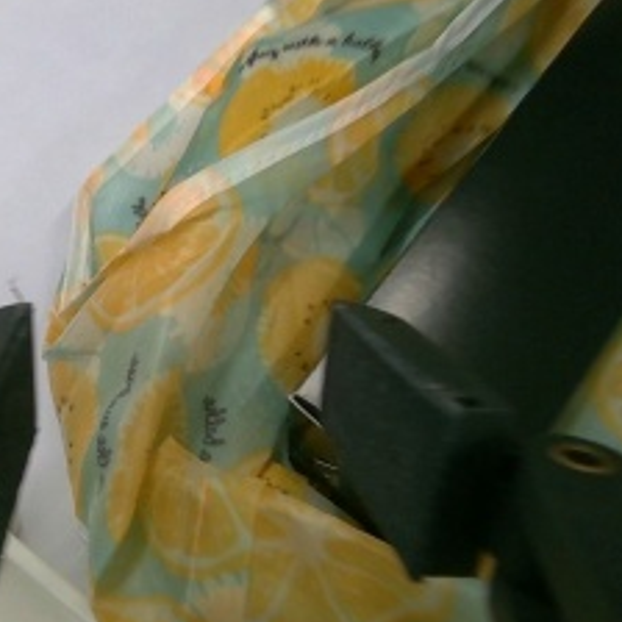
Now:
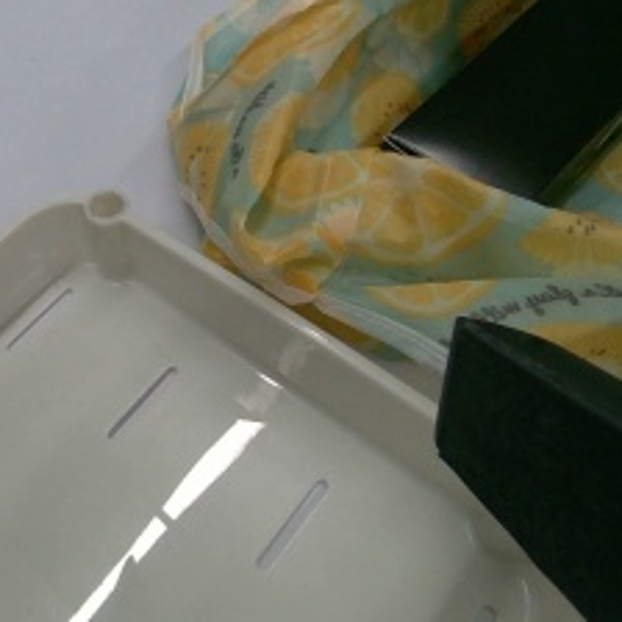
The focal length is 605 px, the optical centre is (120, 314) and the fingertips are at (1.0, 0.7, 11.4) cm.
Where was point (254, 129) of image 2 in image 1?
[118, 430]
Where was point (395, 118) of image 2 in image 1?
[319, 320]
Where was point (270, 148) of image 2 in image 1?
[132, 469]
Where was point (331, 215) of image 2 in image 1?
[206, 597]
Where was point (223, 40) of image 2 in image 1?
[114, 193]
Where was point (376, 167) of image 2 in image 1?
[263, 523]
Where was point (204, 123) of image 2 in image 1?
[67, 364]
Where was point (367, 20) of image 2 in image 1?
[257, 229]
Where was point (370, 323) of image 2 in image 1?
out of view
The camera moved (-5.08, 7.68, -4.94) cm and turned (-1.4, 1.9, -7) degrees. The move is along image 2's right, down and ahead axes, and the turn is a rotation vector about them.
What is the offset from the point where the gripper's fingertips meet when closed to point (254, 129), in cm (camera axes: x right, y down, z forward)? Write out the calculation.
In image 1: (118, 430)
Lens distortion: small
With the camera's turn undone = (118, 430) rotated by (1.4, -1.9, 7) degrees = (85, 413)
Shift in y = 413 - 129 = 284 px
Pixels from centre = 413 - 314 = 99 px
Depth = (focal length · move down - pixels from centre · move ahead) / shift = (605 · 7.68 - 99 · (-4.94)) / 284 = (4646.4 - (-489.06)) / 284 = 5135.46 / 284 = 18.1 cm
Right of the camera = (x - centre x) · depth / focal length = (254 - 120) · 18.1 / 605 = 4.0 cm
Down from the camera = (y - centre y) · depth / focal length = (129 - 314) · 18.1 / 605 = -5.5 cm
From the fingertips = (right, down, depth) - fingertips = (4.0, -5.5, 18.1) - (1.0, 0.7, 11.4) = (3.0, -6.2, 6.7) cm
Between the fingers? no
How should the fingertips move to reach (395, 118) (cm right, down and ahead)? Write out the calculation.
In image 1: (319, 320)
Lens distortion: small
With the camera's turn undone = (319, 320) rotated by (1.4, -1.9, 7) degrees = (296, 328)
Shift in y = 328 - 118 = 210 px
Pixels from centre = 328 - 314 = 14 px
Depth = (focal length · move down - pixels from centre · move ahead) / shift = (605 · 7.68 - 14 · (-4.94)) / 210 = (4646.4 - (-69.16)) / 210 = 4715.56 / 210 = 22.5 cm
Right of the camera = (x - centre x) · depth / focal length = (395 - 120) · 22.5 / 605 = 10.2 cm
Down from the camera = (y - centre y) · depth / focal length = (118 - 314) · 22.5 / 605 = -7.3 cm
From the fingertips = (right, down, depth) - fingertips = (10.2, -7.3, 22.5) - (1.0, 0.7, 11.4) = (9.2, -8.0, 11.1) cm
Between the fingers? no
